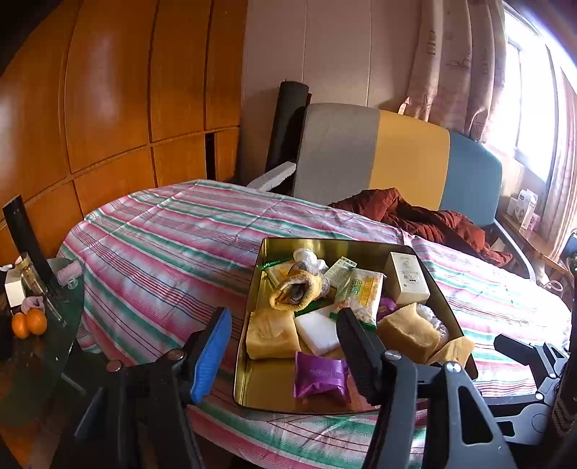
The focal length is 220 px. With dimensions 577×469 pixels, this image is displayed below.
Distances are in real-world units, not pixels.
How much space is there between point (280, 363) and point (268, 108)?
1430 mm

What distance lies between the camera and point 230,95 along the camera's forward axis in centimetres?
109.7

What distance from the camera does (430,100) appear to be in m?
0.794

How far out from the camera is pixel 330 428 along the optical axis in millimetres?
173

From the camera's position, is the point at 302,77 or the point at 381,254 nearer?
the point at 381,254

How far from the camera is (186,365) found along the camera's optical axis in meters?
0.071

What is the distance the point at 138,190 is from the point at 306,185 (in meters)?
0.809

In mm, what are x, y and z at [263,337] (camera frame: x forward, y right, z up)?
(230, -22, -93)

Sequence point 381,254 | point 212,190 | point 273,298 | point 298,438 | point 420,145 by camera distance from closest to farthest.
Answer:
point 298,438 < point 273,298 < point 381,254 < point 212,190 < point 420,145

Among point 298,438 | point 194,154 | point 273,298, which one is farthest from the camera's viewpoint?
point 194,154

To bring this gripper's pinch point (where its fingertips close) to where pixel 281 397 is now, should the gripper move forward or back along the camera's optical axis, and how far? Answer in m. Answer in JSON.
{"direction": "forward", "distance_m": 0.075}

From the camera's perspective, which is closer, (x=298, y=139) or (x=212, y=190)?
(x=212, y=190)

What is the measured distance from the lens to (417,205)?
921 millimetres

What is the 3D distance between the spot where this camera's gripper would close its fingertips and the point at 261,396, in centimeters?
14.4

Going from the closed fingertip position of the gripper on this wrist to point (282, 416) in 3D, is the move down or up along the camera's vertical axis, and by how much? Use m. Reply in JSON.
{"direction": "down", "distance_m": 0.111}

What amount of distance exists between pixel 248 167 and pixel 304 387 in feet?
4.824

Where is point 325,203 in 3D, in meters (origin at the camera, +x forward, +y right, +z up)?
(1.106, 0.216, 0.249)

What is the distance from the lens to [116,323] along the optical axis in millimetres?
257

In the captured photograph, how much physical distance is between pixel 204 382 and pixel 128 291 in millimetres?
337

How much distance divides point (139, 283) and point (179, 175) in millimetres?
820

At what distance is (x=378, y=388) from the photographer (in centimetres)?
6.4

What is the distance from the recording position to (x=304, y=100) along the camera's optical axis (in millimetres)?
1044

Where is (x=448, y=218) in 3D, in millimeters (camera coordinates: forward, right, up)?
(585, 548, 114)

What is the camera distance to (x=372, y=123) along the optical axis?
0.878 metres

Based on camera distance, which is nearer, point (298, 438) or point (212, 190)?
point (298, 438)

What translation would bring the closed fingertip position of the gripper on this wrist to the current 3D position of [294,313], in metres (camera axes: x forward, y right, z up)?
(0.157, 0.015, -0.047)

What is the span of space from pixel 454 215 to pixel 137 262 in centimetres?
93.1
